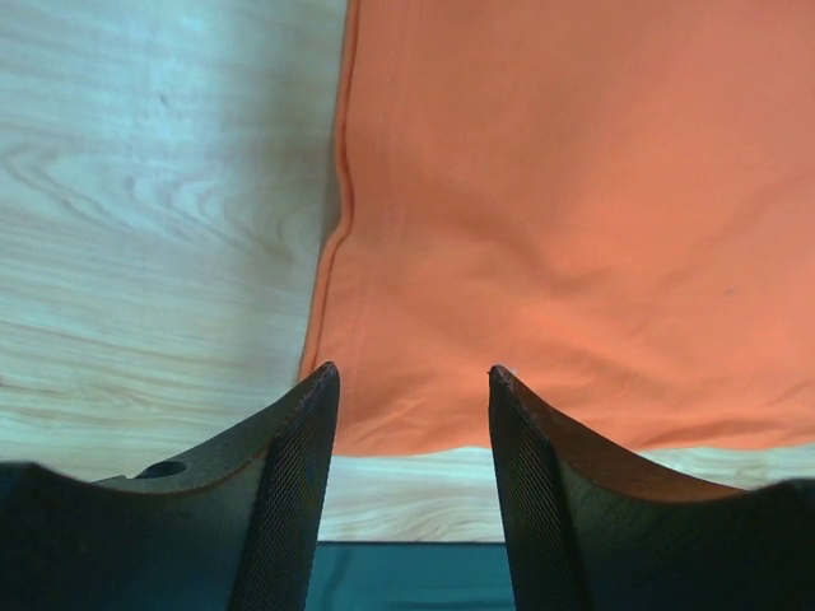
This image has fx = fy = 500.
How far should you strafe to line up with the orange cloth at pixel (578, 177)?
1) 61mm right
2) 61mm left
1) 61mm right
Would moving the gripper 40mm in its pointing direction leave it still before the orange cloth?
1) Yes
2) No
1) Yes
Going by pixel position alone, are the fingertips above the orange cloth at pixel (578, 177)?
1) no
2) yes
1) no
